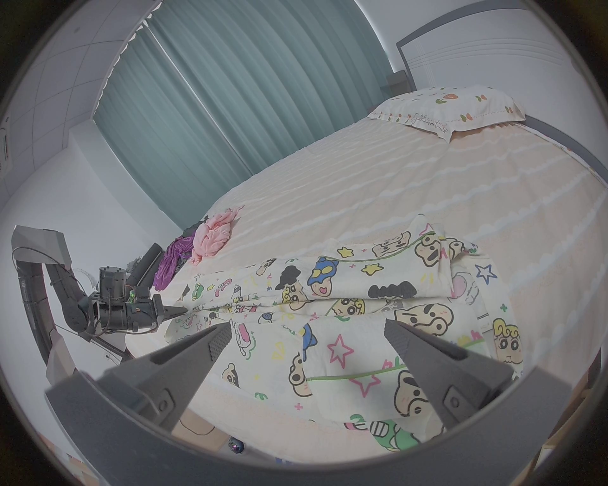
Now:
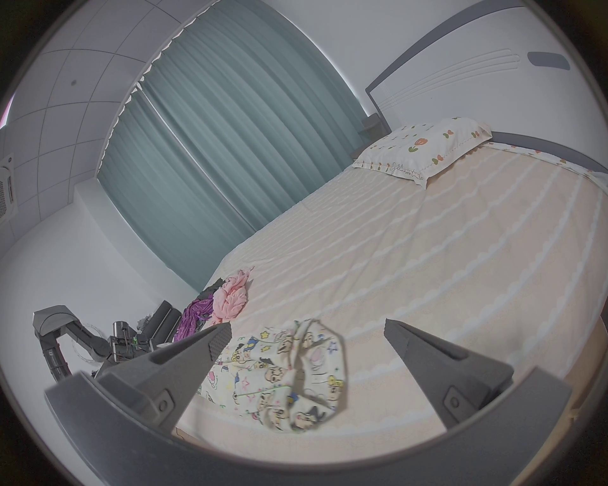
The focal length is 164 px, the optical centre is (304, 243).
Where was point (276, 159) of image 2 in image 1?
[285, 100]
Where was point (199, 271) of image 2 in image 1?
[189, 213]
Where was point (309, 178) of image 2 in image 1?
[319, 126]
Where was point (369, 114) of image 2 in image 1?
[395, 70]
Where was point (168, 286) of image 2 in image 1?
[158, 228]
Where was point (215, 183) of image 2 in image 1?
[215, 121]
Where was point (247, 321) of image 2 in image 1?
[225, 258]
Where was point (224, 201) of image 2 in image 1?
[223, 140]
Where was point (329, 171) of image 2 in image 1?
[342, 122]
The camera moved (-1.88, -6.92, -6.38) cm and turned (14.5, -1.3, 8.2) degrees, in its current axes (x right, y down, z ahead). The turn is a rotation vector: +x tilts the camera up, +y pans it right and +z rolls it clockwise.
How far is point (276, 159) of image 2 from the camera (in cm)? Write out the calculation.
Same point in image 1: (285, 100)
Lens distortion: too large to triangulate
Depth ≈ 151.2 cm
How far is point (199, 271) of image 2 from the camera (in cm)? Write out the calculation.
Same point in image 1: (189, 213)
Lens distortion: too large to triangulate
Depth ≈ 222.2 cm
